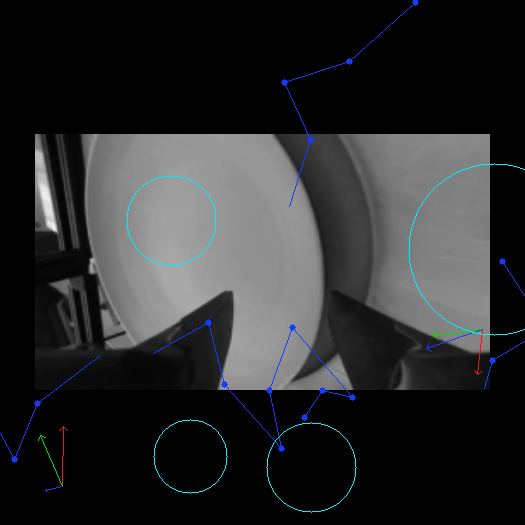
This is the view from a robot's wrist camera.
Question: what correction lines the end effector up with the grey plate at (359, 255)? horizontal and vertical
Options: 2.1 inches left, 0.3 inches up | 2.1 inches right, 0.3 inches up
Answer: 2.1 inches right, 0.3 inches up

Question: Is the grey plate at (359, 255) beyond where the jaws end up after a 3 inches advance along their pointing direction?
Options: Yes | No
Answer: No

